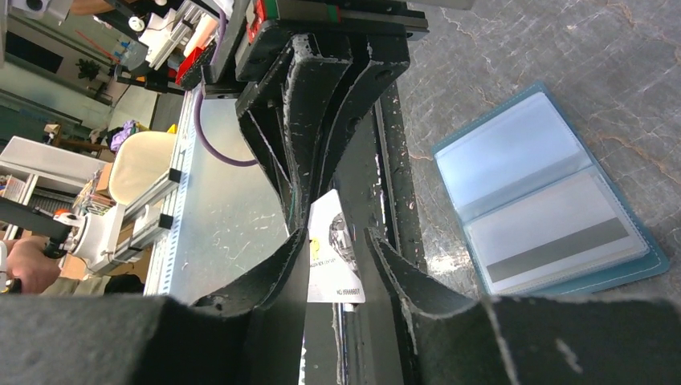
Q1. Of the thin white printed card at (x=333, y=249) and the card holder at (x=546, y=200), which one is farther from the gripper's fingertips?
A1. card holder

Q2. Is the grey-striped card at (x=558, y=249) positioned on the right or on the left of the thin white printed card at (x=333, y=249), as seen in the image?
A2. right

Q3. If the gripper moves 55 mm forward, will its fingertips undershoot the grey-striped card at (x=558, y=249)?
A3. nope

